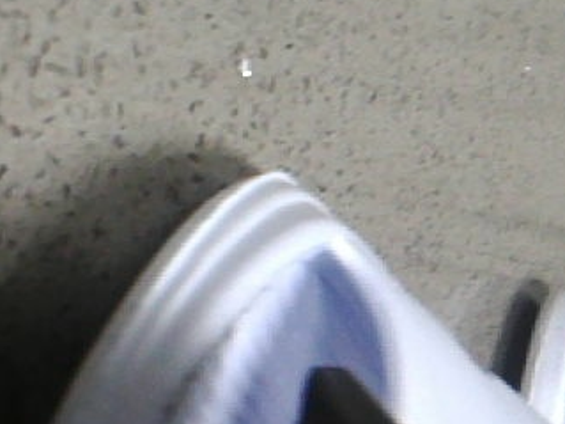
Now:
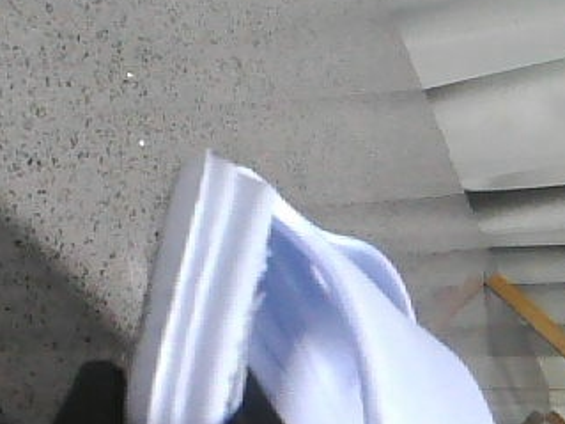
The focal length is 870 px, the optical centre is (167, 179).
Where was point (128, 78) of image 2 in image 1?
[526, 71]
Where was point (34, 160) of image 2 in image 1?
[438, 153]
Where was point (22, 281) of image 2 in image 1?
hidden
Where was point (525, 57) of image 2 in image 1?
out of view
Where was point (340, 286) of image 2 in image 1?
moved
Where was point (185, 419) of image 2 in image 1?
moved
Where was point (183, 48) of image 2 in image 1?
out of view
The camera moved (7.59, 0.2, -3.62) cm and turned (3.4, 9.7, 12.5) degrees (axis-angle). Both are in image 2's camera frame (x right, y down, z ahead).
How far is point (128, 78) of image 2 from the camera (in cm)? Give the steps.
Same point in image 1: (526, 71)
Lens distortion: small
Without the rotation = (526, 71) rotated by (-3.4, -9.7, -12.5) degrees = (338, 72)
Disparity in x = 338 - 128 = 210 px
Pixels from centre = 338 - 167 = 171 px
Depth = (focal length · move right - pixels from centre · move ahead) / disparity = (870 · 7.59 - 171 · (-3.62)) / 210 = (6603.3 - (-619.02)) / 210 = 7222.32 / 210 = 34.4 cm
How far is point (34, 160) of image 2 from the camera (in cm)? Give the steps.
Same point in image 1: (438, 153)
Lens distortion: small
Without the rotation = (438, 153) rotated by (-3.4, -9.7, -12.5) degrees = (278, 164)
Disparity in x = 278 - 34 = 244 px
Pixels from centre = 278 - 167 = 111 px
Depth = (focal length · move right - pixels from centre · move ahead) / disparity = (870 · 7.59 - 111 · (-3.62)) / 244 = (6603.3 - (-401.82)) / 244 = 7005.12 / 244 = 28.7 cm
